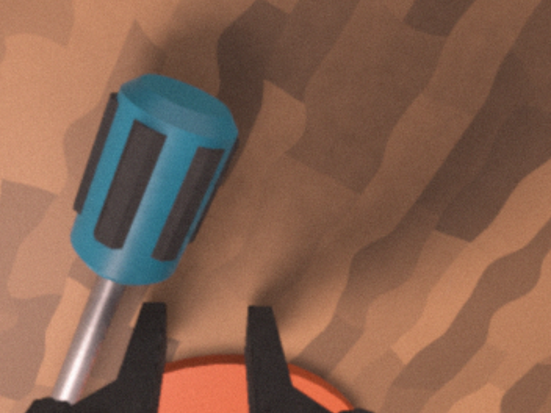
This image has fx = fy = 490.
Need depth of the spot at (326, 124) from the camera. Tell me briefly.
Close to 11.5cm.

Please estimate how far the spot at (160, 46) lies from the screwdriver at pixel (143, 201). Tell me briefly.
Close to 3.5cm.

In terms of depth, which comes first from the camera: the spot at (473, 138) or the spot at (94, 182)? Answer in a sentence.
The spot at (94, 182) is closer.

